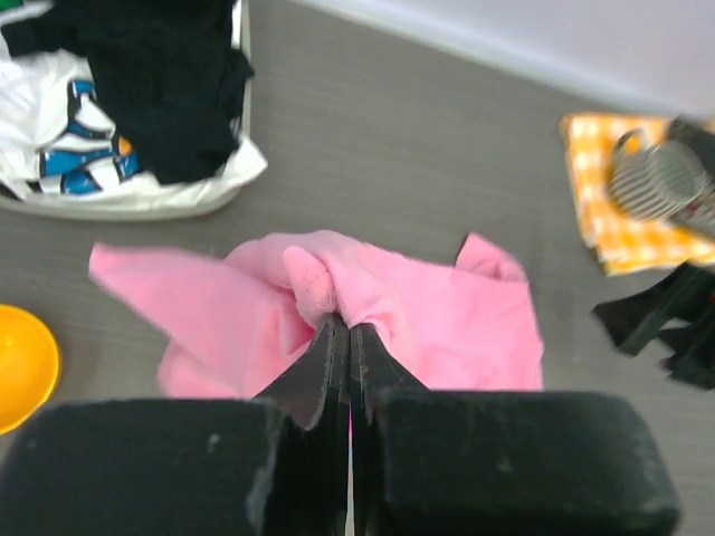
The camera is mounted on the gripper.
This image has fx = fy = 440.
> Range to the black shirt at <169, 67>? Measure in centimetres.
Somewhere near 44.5 centimetres.
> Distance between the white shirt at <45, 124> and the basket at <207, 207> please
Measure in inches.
The distance is about 6.3 inches.
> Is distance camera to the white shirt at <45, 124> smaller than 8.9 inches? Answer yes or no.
No
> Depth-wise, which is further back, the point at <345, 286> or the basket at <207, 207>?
That would be the basket at <207, 207>.
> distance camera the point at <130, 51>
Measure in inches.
Its depth is about 17.2 inches.
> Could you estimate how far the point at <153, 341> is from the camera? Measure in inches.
Roughly 17.9 inches from the viewpoint.
